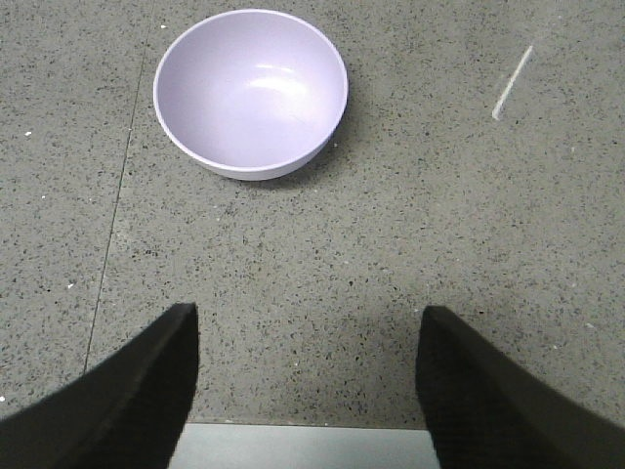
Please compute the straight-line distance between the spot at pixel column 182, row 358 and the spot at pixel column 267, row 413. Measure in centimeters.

about 22.7 cm

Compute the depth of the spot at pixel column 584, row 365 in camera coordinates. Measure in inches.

about 12.7 in

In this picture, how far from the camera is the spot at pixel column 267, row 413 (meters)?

about 0.310 m

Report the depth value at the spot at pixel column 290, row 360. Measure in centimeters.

about 32.2 cm

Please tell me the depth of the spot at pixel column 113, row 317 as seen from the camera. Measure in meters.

about 0.330 m

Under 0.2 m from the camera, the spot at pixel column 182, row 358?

yes

